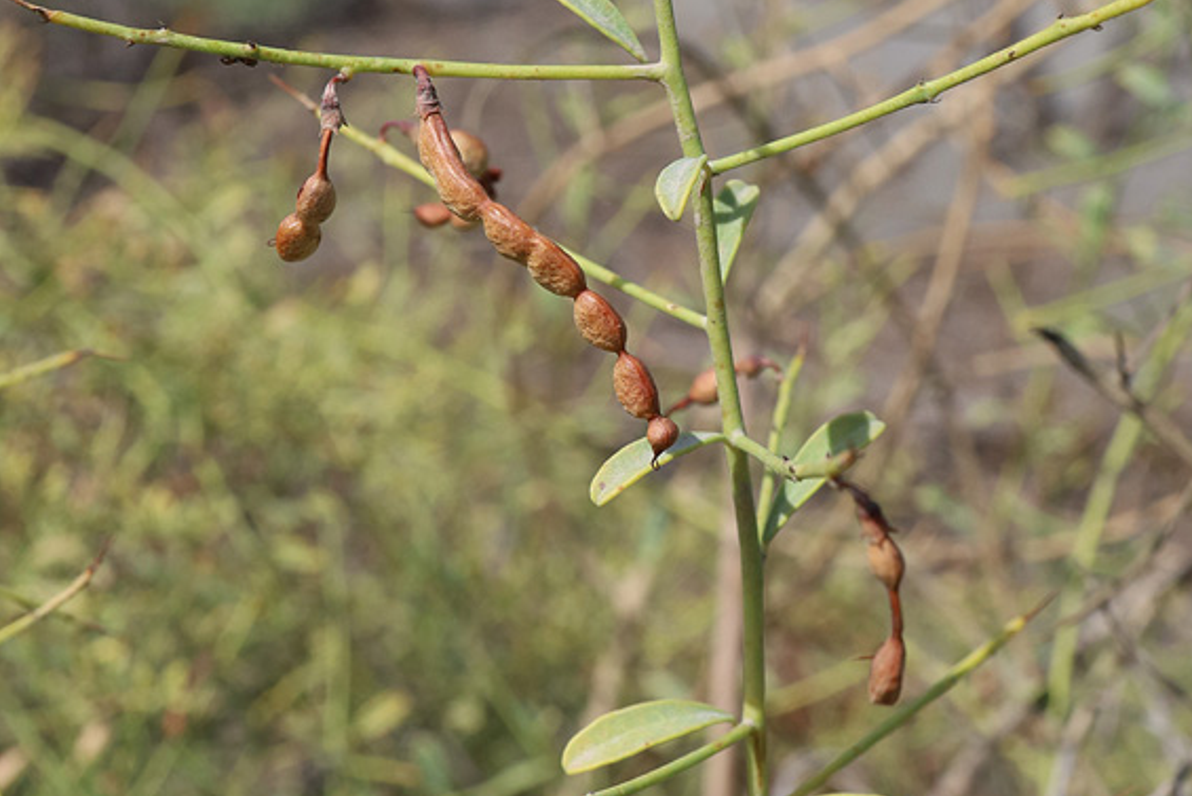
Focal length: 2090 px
Prompt: Compute the depth of the green stem at 302,53 in camera coordinates. Tell me briefly.
Response: Estimated at 10.1 cm.

Prompt: If you stretched a string from the jointed seed pod at 528,250 straight to the green stem at 302,53, how long would it be? Tell me briefly.
Response: It's about 1.7 cm.

Prompt: From end to end, how long is the jointed seed pod at 528,250? Tell me briefly.
Response: It's 2.4 cm long.

Prompt: Estimate how far from the lens the jointed seed pod at 528,250 is. Tell me briefly.
Response: Estimated at 11.1 cm.

